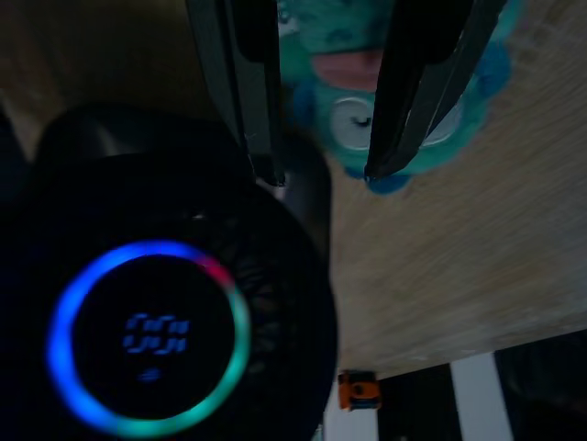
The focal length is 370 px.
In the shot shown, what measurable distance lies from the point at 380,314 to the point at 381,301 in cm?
5.1

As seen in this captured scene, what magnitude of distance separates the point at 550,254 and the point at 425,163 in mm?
218

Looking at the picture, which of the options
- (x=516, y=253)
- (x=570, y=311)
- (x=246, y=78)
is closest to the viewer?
(x=246, y=78)

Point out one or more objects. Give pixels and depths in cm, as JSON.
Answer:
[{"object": "teal plush toy", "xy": [354, 63], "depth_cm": 13.3}]

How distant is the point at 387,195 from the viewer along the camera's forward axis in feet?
0.757

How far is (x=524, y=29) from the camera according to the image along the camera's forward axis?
0.136 m

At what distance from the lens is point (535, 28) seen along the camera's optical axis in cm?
13.6

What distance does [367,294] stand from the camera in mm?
394

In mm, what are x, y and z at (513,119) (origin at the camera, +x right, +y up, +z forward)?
(107, 52, 174)

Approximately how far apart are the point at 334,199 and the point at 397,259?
0.364 ft

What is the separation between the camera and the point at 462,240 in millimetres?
283

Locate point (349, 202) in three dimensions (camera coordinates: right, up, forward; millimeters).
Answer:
(37, 16, 239)

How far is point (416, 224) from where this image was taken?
0.262 meters

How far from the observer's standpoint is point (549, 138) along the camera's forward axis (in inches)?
7.25

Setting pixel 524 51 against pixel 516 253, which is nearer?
pixel 524 51

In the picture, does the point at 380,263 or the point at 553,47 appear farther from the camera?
the point at 380,263

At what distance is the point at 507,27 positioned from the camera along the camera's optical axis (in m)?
0.134
